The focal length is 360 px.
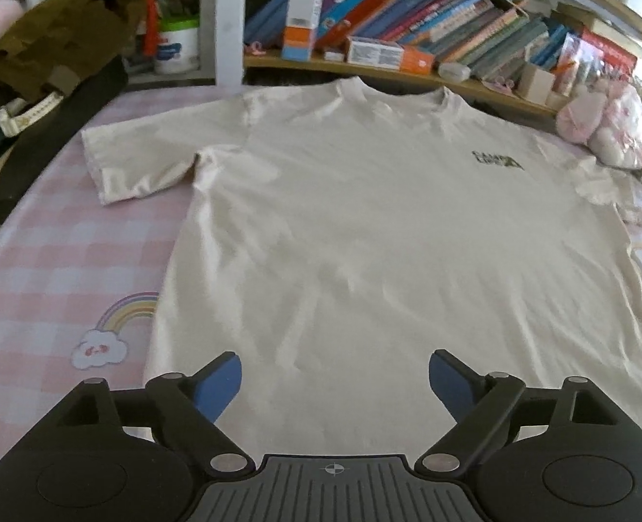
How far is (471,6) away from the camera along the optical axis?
48.7 cm

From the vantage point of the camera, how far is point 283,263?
25.5 centimetres

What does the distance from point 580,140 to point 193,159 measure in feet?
2.215

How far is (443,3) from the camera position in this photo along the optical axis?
19.00 inches

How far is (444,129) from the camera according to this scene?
455 mm

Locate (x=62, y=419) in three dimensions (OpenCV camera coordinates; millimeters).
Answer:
(-64, 38, 66)

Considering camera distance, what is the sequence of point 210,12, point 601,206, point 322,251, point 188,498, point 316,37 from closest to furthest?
point 188,498 → point 322,251 → point 601,206 → point 210,12 → point 316,37

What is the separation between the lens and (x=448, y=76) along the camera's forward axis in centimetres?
54.6

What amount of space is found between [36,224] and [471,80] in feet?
2.303

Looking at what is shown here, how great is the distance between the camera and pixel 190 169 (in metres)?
0.323

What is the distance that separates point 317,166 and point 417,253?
0.139 meters

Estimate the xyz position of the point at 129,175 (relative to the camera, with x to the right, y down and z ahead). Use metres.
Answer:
(-0.187, -0.083, 0.311)

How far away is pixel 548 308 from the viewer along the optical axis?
0.818 ft

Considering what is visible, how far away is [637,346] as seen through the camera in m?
0.224

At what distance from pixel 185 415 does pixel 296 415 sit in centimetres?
11.6

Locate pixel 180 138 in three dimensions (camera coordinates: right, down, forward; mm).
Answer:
(-161, -139, 376)

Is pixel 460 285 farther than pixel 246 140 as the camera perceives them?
No

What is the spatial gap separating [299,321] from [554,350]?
0.610ft

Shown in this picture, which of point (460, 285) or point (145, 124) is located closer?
point (460, 285)

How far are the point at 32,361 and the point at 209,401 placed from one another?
17.5 cm

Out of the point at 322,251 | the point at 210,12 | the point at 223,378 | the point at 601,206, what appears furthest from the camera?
the point at 210,12

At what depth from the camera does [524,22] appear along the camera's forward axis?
0.498 metres

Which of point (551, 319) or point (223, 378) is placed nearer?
point (223, 378)
